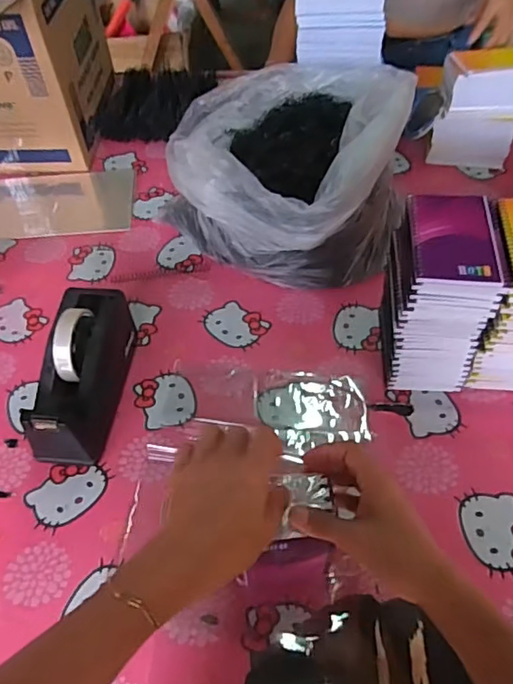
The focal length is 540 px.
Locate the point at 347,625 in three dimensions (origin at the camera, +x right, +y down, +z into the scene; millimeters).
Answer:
(88, 273, 522)

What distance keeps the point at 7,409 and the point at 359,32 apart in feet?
2.485

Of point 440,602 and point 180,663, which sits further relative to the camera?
point 180,663

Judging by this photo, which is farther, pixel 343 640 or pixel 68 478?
pixel 68 478

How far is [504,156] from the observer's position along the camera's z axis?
0.958 meters

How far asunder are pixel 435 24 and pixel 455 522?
1.077 m

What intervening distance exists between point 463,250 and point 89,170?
2.452 ft

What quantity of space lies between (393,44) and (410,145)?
0.360 meters

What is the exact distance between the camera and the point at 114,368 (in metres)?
0.662

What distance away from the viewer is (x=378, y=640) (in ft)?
1.687

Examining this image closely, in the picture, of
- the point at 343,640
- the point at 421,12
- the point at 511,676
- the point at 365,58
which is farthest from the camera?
the point at 421,12

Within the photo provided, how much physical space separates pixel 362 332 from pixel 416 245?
0.700 feet

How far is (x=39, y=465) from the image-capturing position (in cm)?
64.3

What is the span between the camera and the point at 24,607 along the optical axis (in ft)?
1.789

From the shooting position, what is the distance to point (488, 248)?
0.548 metres

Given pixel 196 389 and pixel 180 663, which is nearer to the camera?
pixel 180 663

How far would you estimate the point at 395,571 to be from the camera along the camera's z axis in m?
0.408

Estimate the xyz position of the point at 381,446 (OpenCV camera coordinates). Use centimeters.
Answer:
(14.5, 12.2, 63.2)

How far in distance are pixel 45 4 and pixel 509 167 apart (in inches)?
32.21

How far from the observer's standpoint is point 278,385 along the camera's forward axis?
69.5 cm

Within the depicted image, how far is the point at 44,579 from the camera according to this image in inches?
22.09

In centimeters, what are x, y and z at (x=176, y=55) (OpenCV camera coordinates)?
(-34.2, -123.2, 232.9)

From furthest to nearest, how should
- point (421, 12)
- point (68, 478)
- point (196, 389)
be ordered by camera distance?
point (421, 12), point (196, 389), point (68, 478)
